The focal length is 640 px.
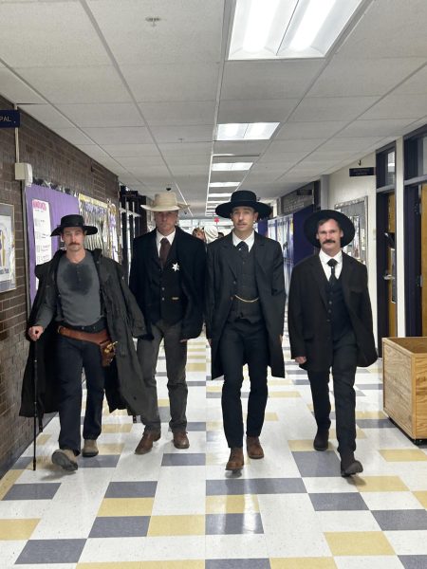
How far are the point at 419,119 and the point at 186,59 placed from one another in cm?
290

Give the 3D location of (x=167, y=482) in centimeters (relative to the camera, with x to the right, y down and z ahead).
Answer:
(-27, 115, 370)

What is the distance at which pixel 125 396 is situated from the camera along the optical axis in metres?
4.04

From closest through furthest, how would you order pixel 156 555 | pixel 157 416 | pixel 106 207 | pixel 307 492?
pixel 156 555 → pixel 307 492 → pixel 157 416 → pixel 106 207

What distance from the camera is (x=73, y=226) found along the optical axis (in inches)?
155

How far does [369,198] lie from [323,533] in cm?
588

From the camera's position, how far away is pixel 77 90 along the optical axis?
4320 mm

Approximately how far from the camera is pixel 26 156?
4.84 metres

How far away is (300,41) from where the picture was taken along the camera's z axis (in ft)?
11.8

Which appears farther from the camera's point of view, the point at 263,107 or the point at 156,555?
the point at 263,107

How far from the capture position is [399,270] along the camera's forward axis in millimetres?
6895

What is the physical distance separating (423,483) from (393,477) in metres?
0.17

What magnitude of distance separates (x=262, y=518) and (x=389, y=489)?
0.81 metres

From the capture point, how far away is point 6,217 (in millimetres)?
4219

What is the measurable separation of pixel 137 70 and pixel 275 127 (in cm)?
243

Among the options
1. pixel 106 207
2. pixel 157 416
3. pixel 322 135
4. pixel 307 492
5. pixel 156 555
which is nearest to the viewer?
pixel 156 555

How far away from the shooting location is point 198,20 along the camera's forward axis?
306cm

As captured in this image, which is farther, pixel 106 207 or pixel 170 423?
pixel 106 207

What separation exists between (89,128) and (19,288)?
72.5 inches

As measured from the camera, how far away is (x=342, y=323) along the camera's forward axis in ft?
12.5

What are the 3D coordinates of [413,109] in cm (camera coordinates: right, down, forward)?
(166, -145, 528)

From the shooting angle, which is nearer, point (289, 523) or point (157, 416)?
point (289, 523)

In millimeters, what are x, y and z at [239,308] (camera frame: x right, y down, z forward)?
(156, 145, 3809)
